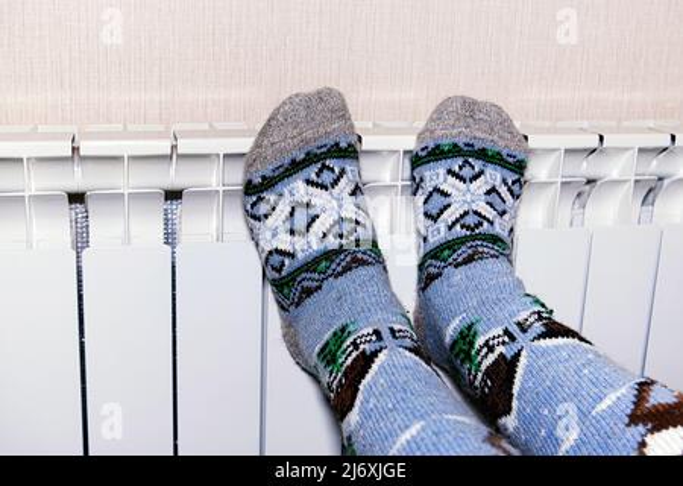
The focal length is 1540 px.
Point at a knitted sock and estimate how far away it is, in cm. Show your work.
Position in the image: (345, 289)
Endpoints: (272, 116), (415, 453)
Apparent size = sqrt((415 - 272)**2 + (453 - 116)**2) = 366 px
True size ~ 31.0 cm
Depth = focal length * true size / apparent size = 1540 * 31.0 / 366 = 130.4 cm
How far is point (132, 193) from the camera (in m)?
1.260
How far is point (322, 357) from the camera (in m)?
1.280
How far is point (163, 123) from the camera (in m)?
1.327
